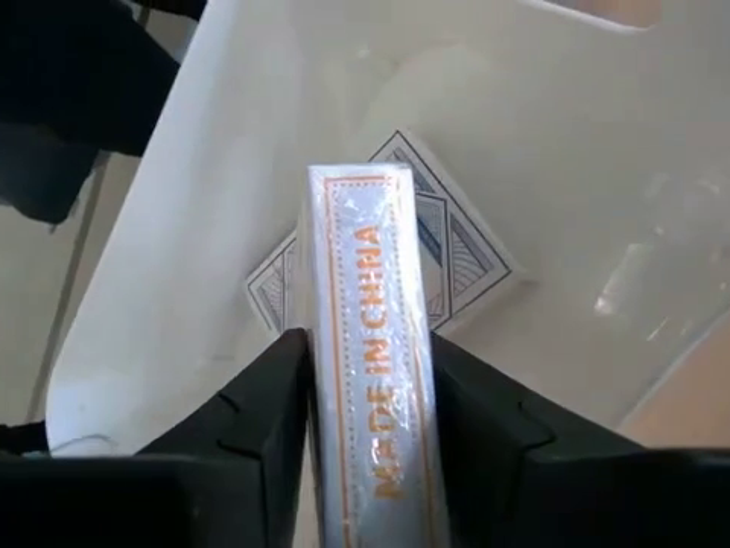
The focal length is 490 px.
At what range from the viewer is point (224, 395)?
0.238ft

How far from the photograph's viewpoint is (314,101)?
171 mm

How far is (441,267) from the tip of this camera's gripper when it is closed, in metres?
0.054

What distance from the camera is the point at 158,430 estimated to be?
17.6 cm

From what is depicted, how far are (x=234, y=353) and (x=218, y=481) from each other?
0.149 meters

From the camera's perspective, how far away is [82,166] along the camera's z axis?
985 mm

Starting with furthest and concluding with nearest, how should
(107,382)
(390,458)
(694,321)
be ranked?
(107,382) → (694,321) → (390,458)

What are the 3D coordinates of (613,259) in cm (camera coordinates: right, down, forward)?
(7.0, -0.4, 14.7)

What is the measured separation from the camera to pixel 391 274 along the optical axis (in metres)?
0.087

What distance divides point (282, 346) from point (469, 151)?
0.104 meters

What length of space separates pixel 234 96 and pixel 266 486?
0.122 meters

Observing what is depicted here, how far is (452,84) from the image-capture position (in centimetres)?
16.9

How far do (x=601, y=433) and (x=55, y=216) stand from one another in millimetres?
1164

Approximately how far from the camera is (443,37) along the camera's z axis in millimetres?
170

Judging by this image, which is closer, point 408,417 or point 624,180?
point 408,417

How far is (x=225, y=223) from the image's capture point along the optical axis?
17.4cm

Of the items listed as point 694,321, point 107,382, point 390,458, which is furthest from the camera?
point 107,382

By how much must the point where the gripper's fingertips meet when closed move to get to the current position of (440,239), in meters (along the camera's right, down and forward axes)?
(0.023, -0.029, 0.045)

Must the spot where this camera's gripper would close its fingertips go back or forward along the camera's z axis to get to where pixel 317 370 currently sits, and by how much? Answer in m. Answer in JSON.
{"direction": "back", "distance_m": 0.027}

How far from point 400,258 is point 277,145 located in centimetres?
10.1

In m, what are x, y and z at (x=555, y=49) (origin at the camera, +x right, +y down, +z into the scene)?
(0.058, -0.069, 0.156)

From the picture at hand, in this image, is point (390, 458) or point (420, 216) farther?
point (420, 216)

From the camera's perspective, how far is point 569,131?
0.154 m

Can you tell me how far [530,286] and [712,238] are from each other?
46mm

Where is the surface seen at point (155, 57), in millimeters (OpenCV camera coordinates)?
(-377, -391, 853)

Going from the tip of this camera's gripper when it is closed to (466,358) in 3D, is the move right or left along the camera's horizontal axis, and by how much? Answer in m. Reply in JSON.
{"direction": "right", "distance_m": 0.018}

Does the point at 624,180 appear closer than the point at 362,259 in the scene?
No
